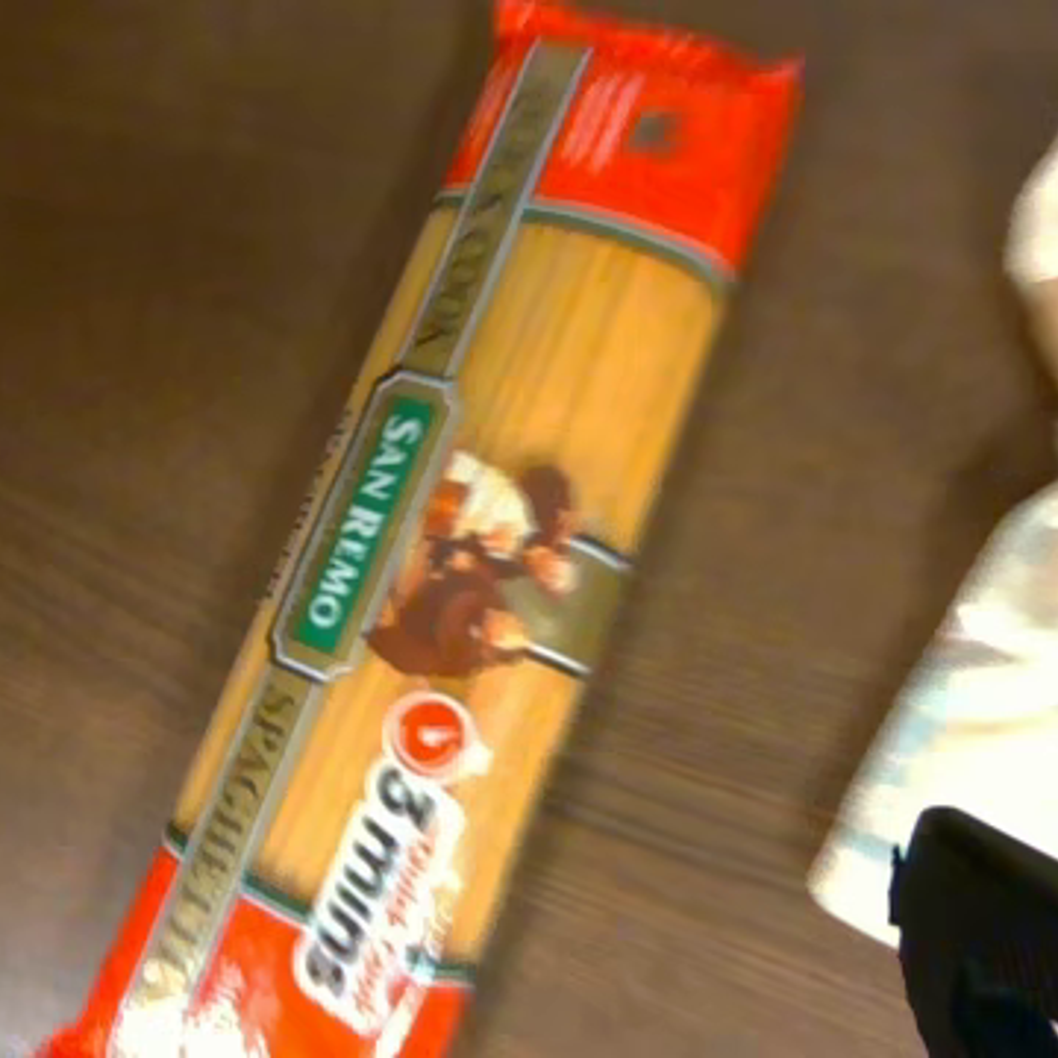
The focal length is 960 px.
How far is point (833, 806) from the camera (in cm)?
23.1
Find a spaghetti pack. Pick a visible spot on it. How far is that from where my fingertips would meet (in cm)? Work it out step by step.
Where the fingertips would meet: pixel (421, 868), depth ≈ 9.5 cm
Spaghetti pack: pixel (301, 938), depth ≈ 21.8 cm
Ahead = object depth - fingertip depth = 21.8 - 9.5 = 12.3 cm
Right of the fingertips ≈ -2.9 cm
Down from the fingertips ≈ 6.0 cm
Total distance = sqrt(ahead^2 + right^2 + down^2) = sqrt(12.3^2 + (-2.9)^2 + 6.0^2) = 14.0 cm
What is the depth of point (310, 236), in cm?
29.4
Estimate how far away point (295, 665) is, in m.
0.233
